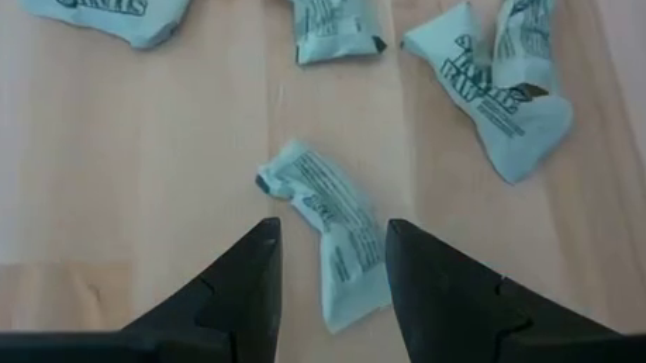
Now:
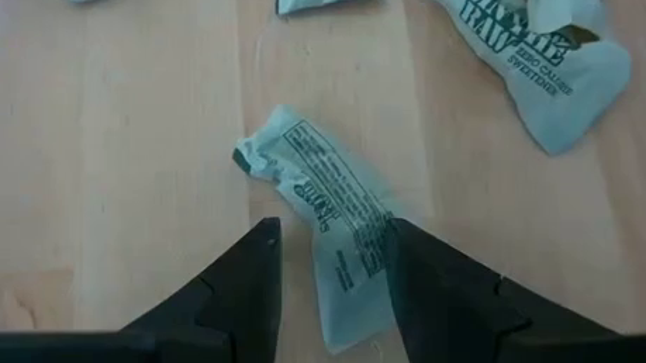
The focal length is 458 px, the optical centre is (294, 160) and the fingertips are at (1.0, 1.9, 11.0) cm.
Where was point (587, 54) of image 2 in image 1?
[537, 105]
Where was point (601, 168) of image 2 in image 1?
[547, 195]
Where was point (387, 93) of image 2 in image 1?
[381, 130]
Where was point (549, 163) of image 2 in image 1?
[507, 190]
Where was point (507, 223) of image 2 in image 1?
[473, 235]
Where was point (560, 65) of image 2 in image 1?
[515, 113]
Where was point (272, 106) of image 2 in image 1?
[288, 138]
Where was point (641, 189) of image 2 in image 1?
[577, 212]
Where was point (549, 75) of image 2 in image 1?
[507, 120]
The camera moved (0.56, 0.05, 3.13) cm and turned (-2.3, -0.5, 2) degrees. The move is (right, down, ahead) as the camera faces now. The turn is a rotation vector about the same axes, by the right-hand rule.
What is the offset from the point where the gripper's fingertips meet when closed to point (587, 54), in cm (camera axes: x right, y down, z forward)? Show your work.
Match in image 1: (537, 105)
Lens distortion: small
Without the rotation = (537, 105) rotated by (2.3, 0.5, -2) degrees = (541, 77)
Shift in x = 541 - 587 = -46 px
Pixels from centre = 541 - 294 = 247 px
Depth = (focal length * move right - pixels from centre * move ahead) / shift = (458 * 0.56 - 247 * 3.13) / (-46) = (256.48 - 773.11) / (-46) = -516.63 / (-46) = 11.2 cm
Right of the camera = (x - centre x) * depth / focal length = (587 - 294) * 11.2 / 458 = 7.2 cm
Down from the camera = (y - centre y) * depth / focal length = (54 - 160) * 11.2 / 458 = -2.6 cm
From the fingertips = (right, down, depth) - fingertips = (7.2, -2.6, 11.2) - (1.0, 1.9, 11.0) = (6.2, -4.5, 0.2) cm
If I closed now, would that point be between the fingertips? no
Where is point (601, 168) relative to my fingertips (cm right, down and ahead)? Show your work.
Match in image 1: (547, 195)
Lens distortion: small
Without the rotation = (547, 195) rotated by (2.3, 0.5, -2) degrees = (553, 168)
Shift in x = 553 - 601 = -48 px
Pixels from centre = 553 - 294 = 259 px
Depth = (focal length * move right - pixels from centre * move ahead) / shift = (458 * 0.56 - 259 * 3.13) / (-48) = (256.48 - 810.67) / (-48) = -554.19 / (-48) = 11.5 cm
Right of the camera = (x - centre x) * depth / focal length = (601 - 294) * 11.5 / 458 = 7.7 cm
Down from the camera = (y - centre y) * depth / focal length = (168 - 160) * 11.5 / 458 = 0.2 cm
From the fingertips = (right, down, depth) - fingertips = (7.7, 0.2, 11.5) - (1.0, 1.9, 11.0) = (6.7, -1.7, 0.5) cm
If I closed now, would that point be between the fingertips? no
